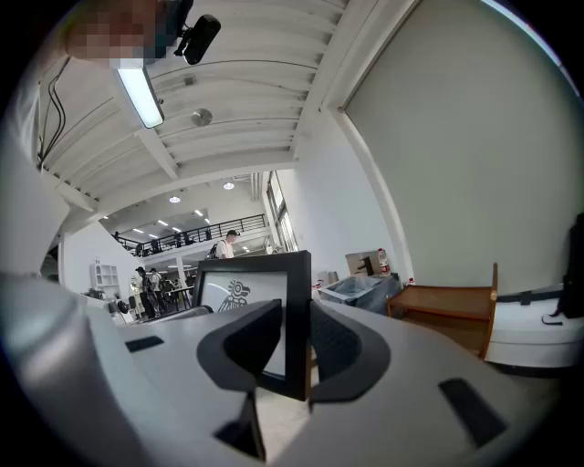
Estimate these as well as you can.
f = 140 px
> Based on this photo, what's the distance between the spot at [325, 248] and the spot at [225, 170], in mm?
2019 mm
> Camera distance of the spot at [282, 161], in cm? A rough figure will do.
224 cm
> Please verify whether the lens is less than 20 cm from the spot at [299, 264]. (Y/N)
Y
